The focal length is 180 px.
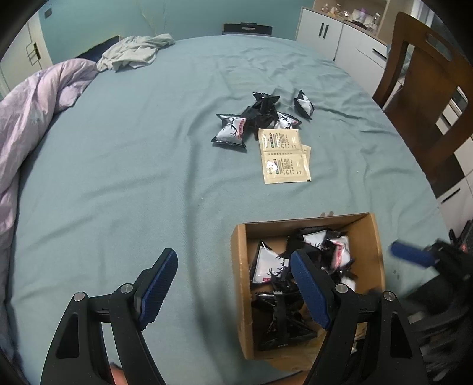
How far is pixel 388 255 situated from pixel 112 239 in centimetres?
45.0

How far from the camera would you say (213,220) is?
241 millimetres

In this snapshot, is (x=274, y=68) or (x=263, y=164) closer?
(x=263, y=164)

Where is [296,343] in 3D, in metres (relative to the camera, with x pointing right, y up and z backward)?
(0.062, -0.144, -0.137)

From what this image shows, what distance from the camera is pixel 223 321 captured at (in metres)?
0.189

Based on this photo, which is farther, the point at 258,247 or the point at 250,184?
the point at 250,184

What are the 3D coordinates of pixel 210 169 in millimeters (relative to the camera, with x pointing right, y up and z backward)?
(-37, 49, -272)

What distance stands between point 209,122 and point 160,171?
129 mm

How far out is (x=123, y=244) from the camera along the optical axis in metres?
0.215

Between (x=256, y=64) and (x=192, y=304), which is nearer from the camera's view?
(x=192, y=304)

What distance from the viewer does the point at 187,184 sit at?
0.845ft

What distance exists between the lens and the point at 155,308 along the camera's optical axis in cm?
7.2

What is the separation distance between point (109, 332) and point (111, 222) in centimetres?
16.7

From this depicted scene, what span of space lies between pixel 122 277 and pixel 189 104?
0.337 metres

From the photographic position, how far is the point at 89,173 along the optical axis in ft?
0.838

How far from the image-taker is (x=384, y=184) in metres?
0.289

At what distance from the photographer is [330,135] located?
0.328 meters
